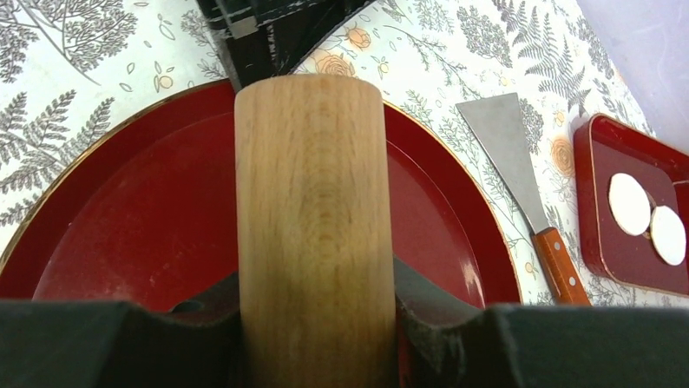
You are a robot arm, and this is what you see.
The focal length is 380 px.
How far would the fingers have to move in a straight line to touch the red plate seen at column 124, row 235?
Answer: Approx. 109 millimetres
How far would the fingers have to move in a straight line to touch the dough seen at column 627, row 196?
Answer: Approx. 396 millimetres
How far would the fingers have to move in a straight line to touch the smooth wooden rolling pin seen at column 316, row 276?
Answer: Approx. 75 millimetres
